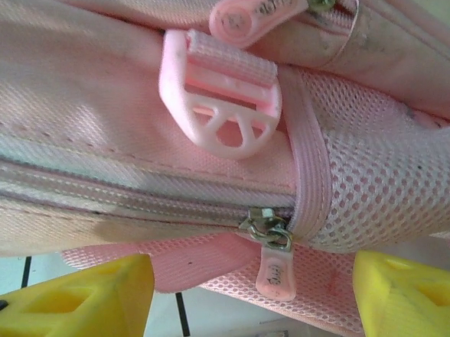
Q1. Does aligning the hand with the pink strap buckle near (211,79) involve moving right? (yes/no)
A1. No.

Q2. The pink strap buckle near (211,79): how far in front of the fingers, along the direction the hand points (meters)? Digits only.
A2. 0.013

